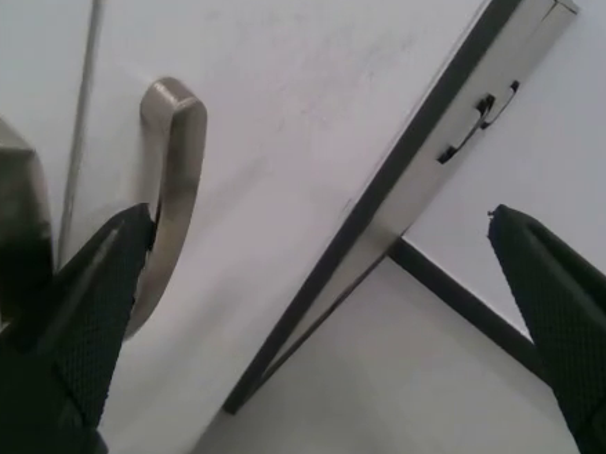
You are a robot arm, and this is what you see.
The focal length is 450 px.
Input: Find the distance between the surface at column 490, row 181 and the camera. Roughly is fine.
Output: 126 cm
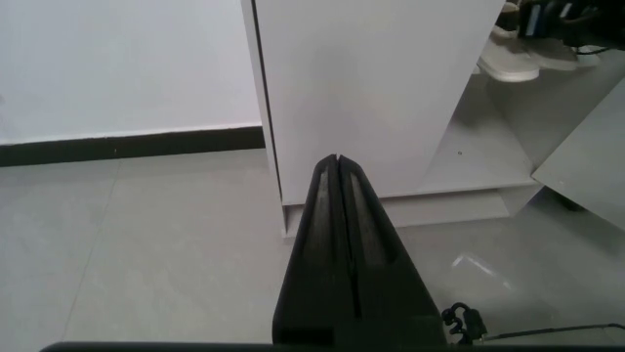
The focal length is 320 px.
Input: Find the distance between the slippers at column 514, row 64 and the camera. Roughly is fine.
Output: 39 cm
